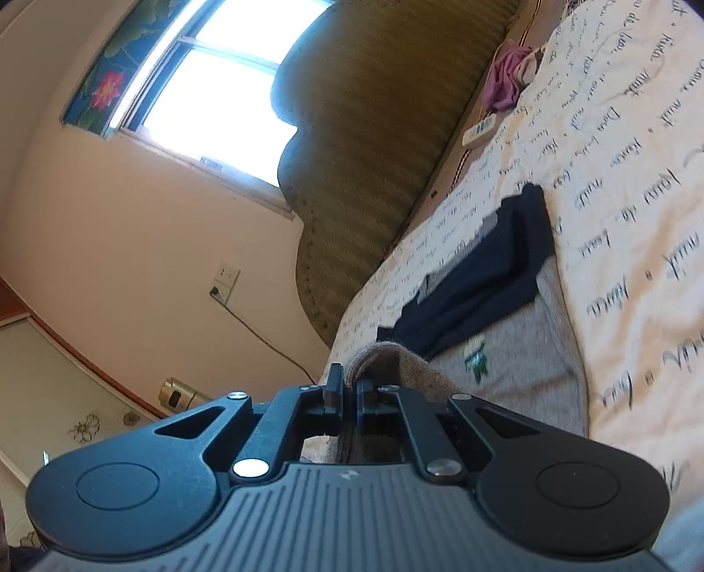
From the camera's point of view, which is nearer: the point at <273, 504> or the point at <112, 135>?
the point at <273, 504>
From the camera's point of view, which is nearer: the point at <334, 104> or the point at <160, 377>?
the point at <334, 104>
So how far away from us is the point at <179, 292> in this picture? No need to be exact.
roughly 1.3 metres
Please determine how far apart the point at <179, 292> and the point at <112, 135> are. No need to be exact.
roughly 0.9 metres
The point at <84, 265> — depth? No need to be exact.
roughly 1.2 metres
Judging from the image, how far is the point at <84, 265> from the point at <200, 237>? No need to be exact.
roughly 0.7 metres
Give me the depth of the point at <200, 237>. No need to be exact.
roughly 1.2 metres
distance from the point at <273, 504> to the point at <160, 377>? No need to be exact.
roughly 1.6 metres
